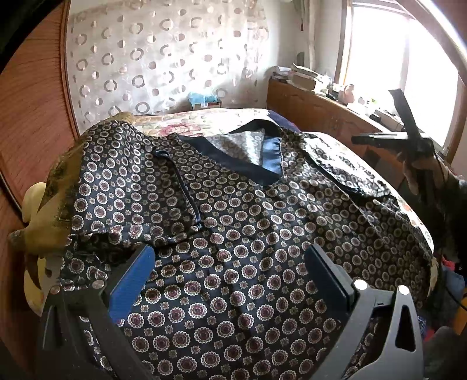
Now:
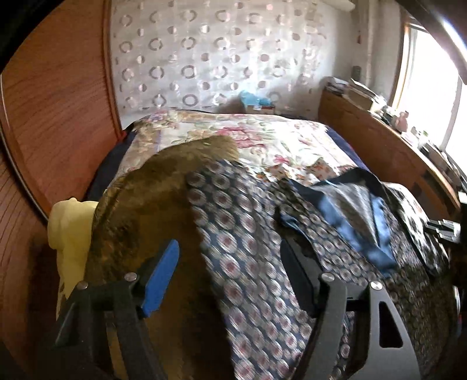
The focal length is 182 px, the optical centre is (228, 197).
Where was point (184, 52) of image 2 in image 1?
[133, 63]
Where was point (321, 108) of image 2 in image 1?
[269, 98]
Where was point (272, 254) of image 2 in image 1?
[139, 171]
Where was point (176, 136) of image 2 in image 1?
hidden
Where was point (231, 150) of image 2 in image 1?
[126, 118]
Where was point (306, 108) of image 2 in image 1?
[253, 99]
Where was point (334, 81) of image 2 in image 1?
[279, 69]
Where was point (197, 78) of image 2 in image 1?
[147, 86]
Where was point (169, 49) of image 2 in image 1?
[119, 62]
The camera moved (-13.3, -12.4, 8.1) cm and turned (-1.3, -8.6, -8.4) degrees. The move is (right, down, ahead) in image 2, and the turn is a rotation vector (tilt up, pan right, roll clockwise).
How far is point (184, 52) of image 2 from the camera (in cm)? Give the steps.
Match in image 1: (133, 63)
Lens distortion: too large to triangulate
Depth by eye ≈ 122.5 cm
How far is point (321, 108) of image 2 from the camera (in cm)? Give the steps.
Match in image 1: (269, 98)
Lens distortion: too large to triangulate
Depth by eye ≈ 174.7 cm
